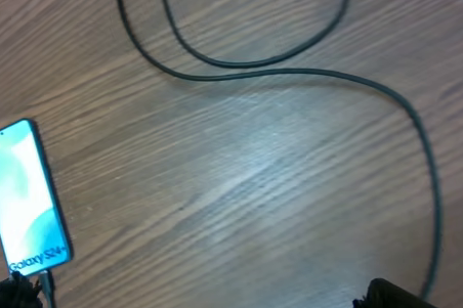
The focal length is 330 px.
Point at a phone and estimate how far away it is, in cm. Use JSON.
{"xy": [10, 152], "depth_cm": 35.1}
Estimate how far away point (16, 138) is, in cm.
35.0
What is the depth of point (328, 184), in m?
0.288
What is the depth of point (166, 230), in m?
0.317
